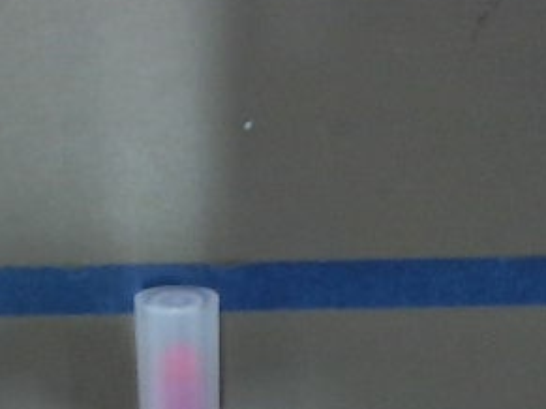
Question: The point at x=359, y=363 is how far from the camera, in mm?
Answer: 172 millimeters

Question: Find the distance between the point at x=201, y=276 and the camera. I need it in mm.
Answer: 167 millimeters

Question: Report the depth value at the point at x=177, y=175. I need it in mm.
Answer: 164 millimeters

